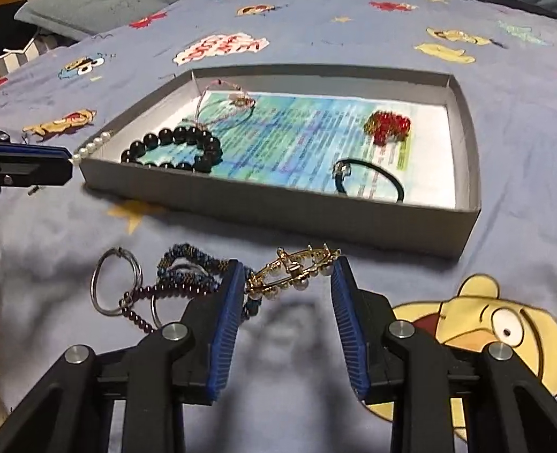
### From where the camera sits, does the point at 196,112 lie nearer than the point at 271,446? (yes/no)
No

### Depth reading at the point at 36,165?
5.6 in

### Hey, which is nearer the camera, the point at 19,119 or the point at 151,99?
The point at 151,99

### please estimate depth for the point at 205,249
8.0 in

